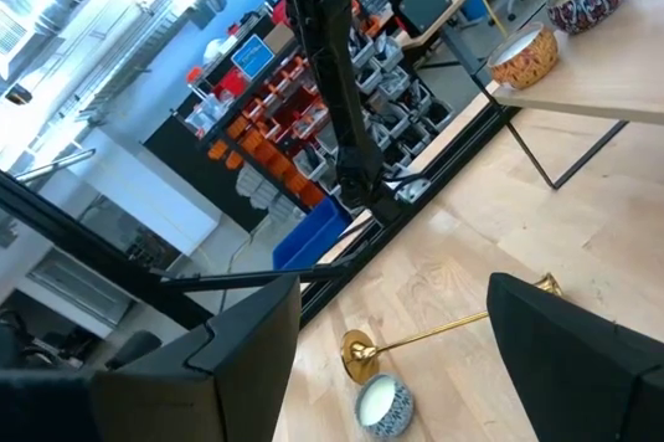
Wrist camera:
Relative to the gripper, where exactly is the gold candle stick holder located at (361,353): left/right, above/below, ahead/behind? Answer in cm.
0.2 left, then 26.0 down, then 29.8 forward
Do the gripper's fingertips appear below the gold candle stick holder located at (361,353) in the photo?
no
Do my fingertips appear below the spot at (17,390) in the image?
no
